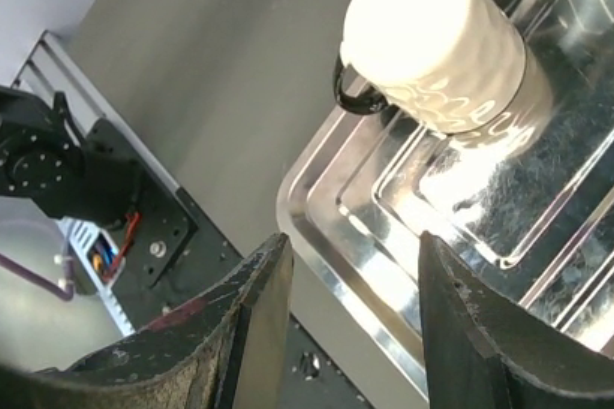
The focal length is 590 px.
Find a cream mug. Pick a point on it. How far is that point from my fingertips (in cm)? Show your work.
Where the fingertips would meet: at (355, 246), depth ≈ 14.9 cm
Cream mug: at (427, 38), depth ≈ 31.5 cm
Forward = object depth - fingertip depth = 31.5 - 14.9 = 16.6 cm
Right of the fingertips ≈ 3.5 cm
Down from the fingertips ≈ -8.9 cm
Total distance = √(forward² + right² + down²) = √(16.6² + 3.5² + (-8.9)²) = 19.2 cm
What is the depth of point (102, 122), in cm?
59.5
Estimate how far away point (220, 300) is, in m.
0.098
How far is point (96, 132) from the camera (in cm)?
59.3
